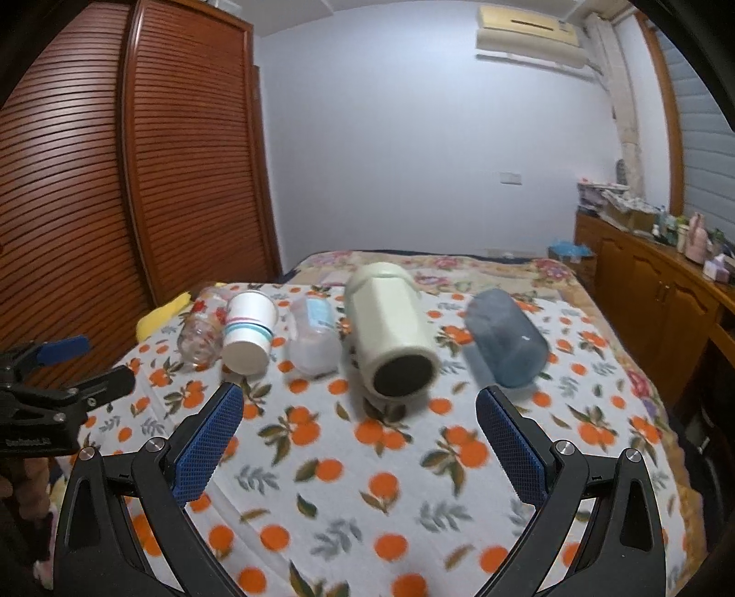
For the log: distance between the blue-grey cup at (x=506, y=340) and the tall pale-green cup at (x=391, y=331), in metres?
Around 0.110 m.
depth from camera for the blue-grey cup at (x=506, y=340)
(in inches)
Around 9.3 in.
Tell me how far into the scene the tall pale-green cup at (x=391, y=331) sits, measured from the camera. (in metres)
Around 0.232 m.
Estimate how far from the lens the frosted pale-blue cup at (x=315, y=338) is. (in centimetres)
Around 27.2 cm.
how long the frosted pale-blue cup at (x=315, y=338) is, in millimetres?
Around 91 mm.
